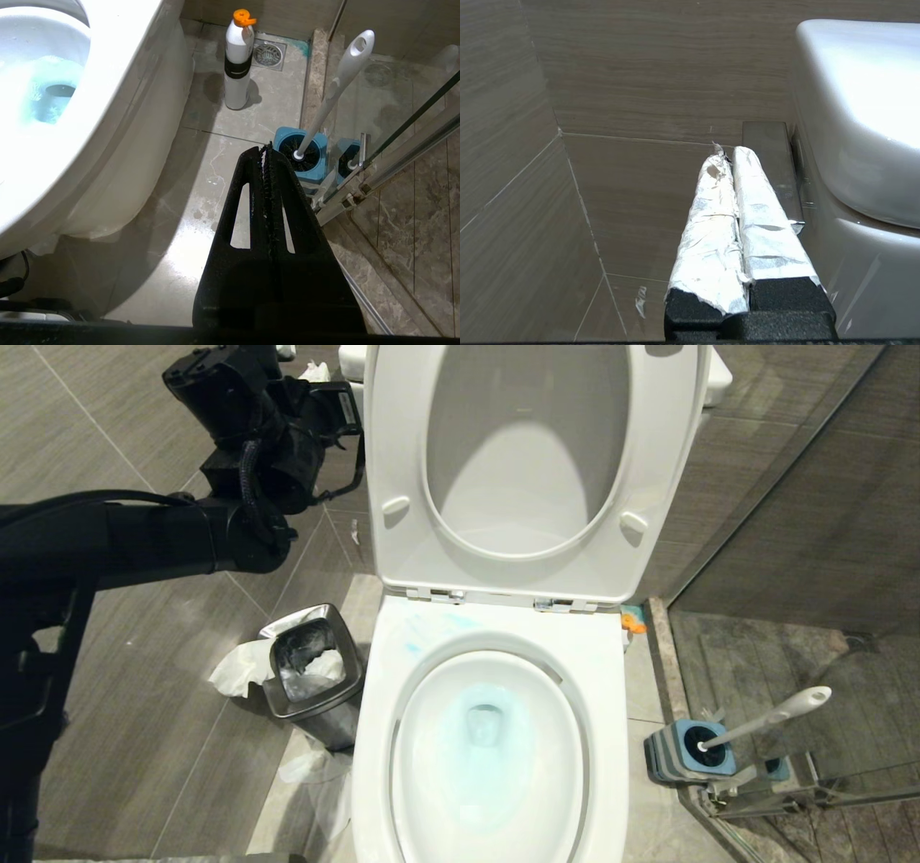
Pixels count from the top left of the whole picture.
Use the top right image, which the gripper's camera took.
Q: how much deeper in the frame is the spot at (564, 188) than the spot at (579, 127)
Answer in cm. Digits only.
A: 6.2
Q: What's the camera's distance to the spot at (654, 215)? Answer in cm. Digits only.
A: 46.3
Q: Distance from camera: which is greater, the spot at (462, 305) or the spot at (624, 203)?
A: spot at (624, 203)
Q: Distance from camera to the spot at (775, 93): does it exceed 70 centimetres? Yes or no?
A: no
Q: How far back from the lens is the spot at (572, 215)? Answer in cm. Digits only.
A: 47.7
